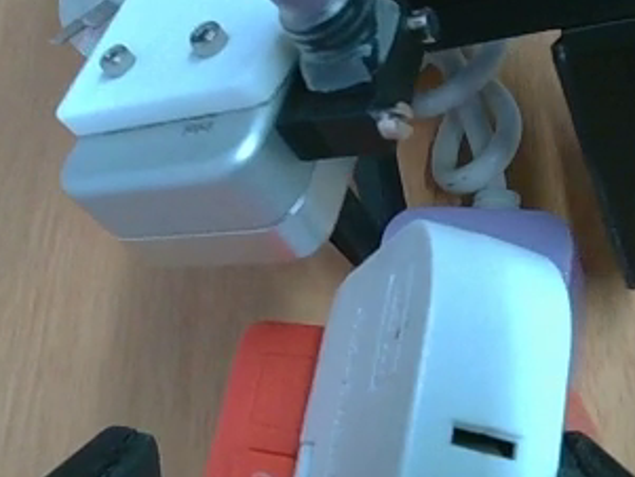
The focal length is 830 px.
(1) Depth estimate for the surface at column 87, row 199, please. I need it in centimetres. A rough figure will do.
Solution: 13 centimetres, roughly.
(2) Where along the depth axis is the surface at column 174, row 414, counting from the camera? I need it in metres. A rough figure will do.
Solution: It's about 0.25 metres away.
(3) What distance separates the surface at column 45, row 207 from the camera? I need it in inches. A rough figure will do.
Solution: The camera is 12 inches from the surface at column 45, row 207.
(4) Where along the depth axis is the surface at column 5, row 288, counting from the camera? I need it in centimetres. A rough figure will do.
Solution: 30 centimetres.
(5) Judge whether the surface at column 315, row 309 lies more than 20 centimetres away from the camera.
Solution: Yes
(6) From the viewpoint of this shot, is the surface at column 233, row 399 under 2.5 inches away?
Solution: No
